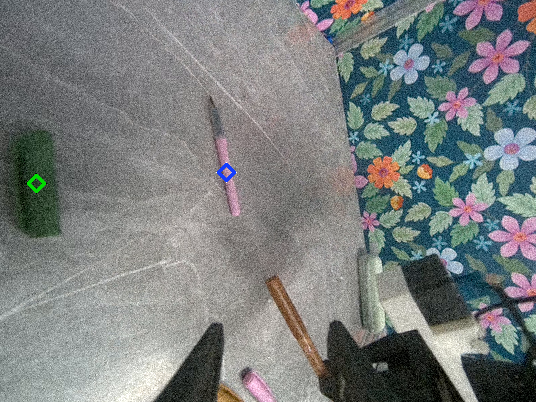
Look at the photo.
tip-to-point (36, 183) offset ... 13.2 cm left, 4.2 cm up, 5.8 cm forward
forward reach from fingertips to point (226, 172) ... 17.5 cm
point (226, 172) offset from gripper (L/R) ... 5.3 cm left
